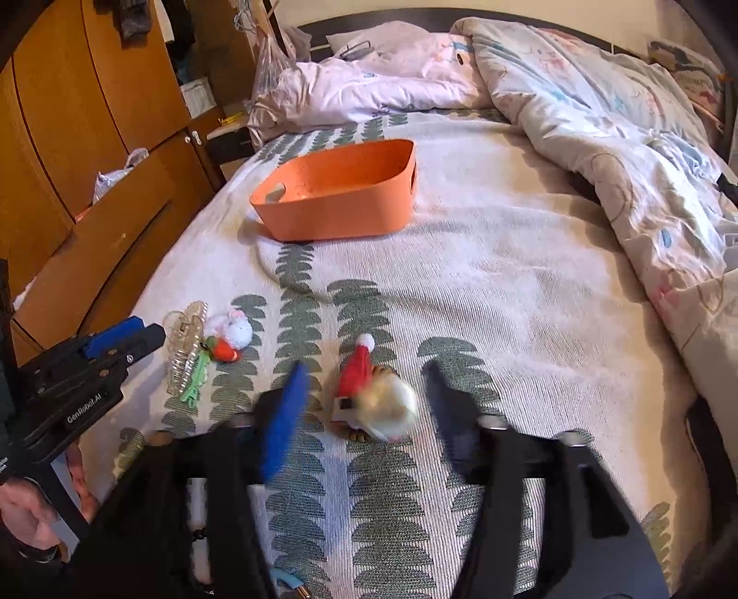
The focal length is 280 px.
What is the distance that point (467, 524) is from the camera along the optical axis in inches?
4.55

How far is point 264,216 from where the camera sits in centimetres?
31.7

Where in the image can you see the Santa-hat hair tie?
(357,373)

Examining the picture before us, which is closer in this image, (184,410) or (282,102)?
(184,410)

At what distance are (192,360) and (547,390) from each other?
0.307 m

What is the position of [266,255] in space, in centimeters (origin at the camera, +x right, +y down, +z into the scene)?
(-11.5, -4.8, 32.2)

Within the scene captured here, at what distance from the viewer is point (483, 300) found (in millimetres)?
218

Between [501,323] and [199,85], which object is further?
[199,85]

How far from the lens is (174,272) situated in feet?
1.165

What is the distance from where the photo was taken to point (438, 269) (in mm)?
256

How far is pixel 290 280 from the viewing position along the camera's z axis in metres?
0.286

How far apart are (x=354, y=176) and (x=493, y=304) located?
28.1cm

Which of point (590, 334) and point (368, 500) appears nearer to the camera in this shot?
point (368, 500)

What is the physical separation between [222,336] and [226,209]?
0.301 meters

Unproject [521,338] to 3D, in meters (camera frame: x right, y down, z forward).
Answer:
(0.125, 0.034, 0.200)

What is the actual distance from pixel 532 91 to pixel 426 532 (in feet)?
2.647

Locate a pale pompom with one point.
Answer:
(392, 409)

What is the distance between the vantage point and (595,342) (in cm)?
17.5

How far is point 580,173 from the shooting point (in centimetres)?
29.9
